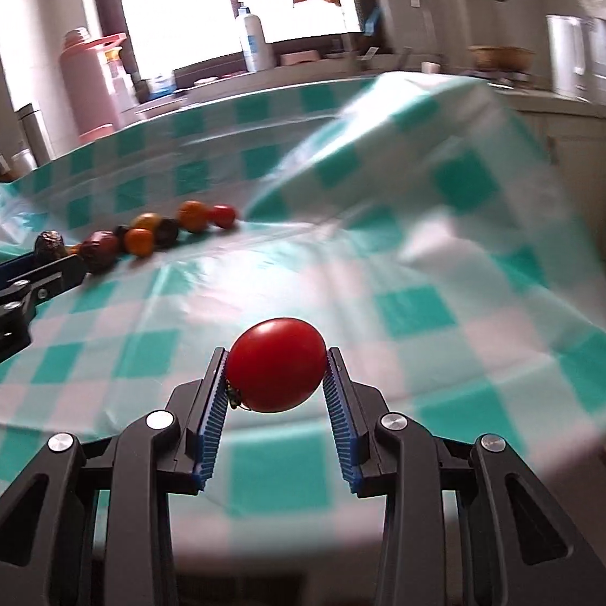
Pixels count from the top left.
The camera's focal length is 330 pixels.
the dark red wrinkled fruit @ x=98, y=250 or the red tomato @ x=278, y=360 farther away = the dark red wrinkled fruit
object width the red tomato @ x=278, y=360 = 3.4 centimetres
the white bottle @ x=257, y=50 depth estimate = 94.0 centimetres
